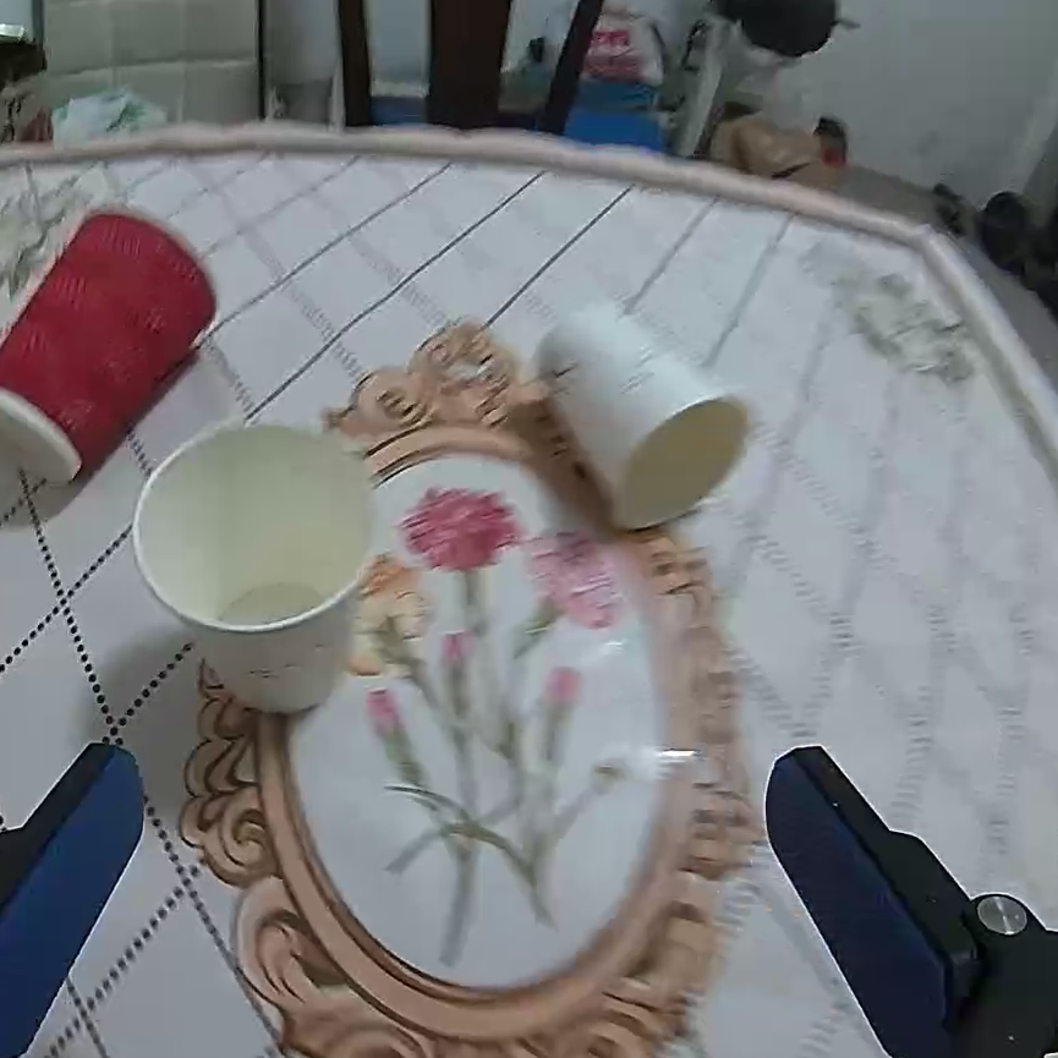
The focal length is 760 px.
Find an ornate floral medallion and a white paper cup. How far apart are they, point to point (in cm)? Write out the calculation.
Ornate floral medallion: at (482, 856), depth ≈ 24.6 cm
White paper cup: at (652, 426), depth ≈ 28.6 cm
Difference across the image ≈ 16.9 cm
Depth difference = 28.6 - 24.6 = 4.0 cm
Distance = √(difference across the image² + depth difference²) = √(16.9² + 4.0²) = 17.4 cm
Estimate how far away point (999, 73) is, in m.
1.80
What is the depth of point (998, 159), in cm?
211.2
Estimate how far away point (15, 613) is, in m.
0.28
